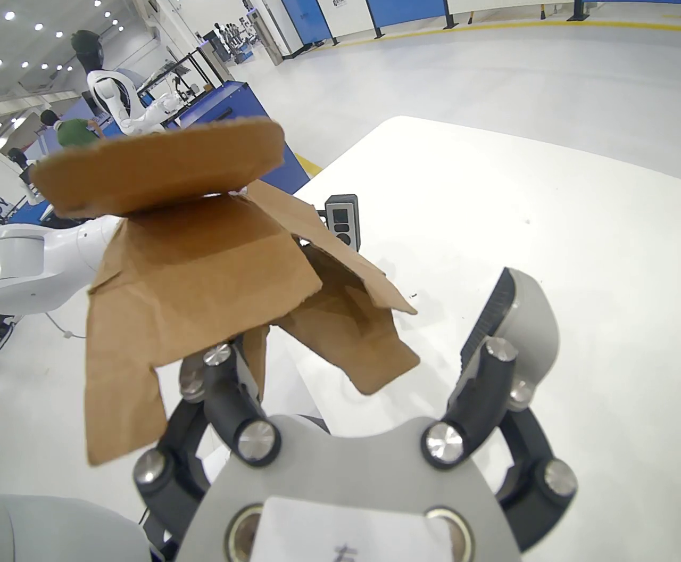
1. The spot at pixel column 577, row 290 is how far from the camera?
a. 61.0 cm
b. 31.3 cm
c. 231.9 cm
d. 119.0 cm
b
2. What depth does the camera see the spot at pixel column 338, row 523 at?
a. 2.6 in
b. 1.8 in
b
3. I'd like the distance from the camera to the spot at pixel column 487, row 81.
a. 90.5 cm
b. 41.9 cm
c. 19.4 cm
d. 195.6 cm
d
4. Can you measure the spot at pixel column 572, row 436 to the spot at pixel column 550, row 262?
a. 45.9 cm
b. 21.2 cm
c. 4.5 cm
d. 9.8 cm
b
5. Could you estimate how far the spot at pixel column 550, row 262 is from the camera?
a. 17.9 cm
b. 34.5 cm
b
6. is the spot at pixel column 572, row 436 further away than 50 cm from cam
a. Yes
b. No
b
